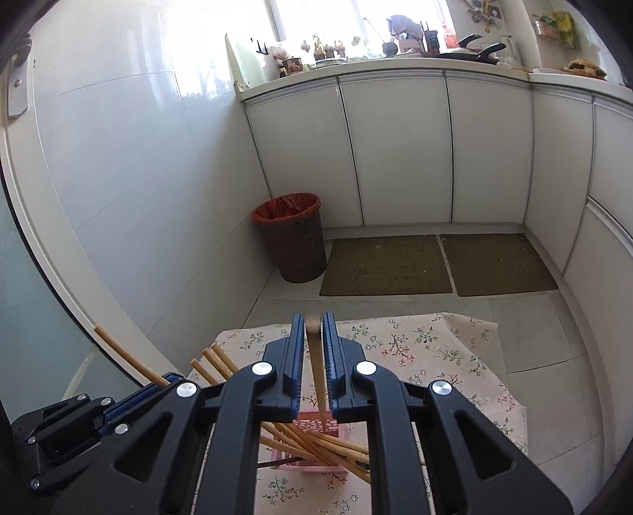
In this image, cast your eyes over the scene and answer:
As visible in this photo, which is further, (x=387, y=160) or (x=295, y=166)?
(x=295, y=166)

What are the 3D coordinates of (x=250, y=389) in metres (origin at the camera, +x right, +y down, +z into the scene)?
(-0.020, 0.040, 0.068)

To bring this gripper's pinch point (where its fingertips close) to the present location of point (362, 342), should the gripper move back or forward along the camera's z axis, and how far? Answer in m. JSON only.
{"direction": "forward", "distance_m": 0.259}

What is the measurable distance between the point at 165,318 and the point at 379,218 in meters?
0.897

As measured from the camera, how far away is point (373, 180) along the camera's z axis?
924 mm

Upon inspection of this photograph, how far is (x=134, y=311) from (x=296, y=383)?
0.548 m

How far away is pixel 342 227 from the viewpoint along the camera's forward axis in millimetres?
1113

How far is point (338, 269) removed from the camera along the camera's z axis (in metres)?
0.996

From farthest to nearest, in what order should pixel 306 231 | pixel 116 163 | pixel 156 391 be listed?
pixel 306 231
pixel 116 163
pixel 156 391

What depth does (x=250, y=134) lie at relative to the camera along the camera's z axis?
90.1 centimetres

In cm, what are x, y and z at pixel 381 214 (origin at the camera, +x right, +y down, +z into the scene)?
(30.0, -20.5, 101.4)

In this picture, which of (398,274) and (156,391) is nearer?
(156,391)

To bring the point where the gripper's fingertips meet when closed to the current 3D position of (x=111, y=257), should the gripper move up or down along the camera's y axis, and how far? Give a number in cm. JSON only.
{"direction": "up", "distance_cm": 4.7}

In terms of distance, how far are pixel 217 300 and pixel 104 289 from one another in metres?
0.457

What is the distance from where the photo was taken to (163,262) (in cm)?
53.6

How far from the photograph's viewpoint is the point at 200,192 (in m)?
0.661

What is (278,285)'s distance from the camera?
1007mm

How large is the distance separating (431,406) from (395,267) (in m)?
0.914

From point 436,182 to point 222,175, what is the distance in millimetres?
811

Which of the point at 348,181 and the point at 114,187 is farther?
the point at 348,181

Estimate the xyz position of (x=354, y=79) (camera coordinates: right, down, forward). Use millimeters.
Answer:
(153, -656, 686)

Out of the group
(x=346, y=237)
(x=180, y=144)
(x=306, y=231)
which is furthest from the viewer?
(x=346, y=237)

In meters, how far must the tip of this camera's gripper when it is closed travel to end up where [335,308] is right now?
0.721

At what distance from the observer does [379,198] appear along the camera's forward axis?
3.173 feet

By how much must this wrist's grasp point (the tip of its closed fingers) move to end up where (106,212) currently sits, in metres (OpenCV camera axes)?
(-0.436, -0.142, 0.241)

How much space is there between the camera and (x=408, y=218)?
993 mm

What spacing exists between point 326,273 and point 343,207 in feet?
0.969
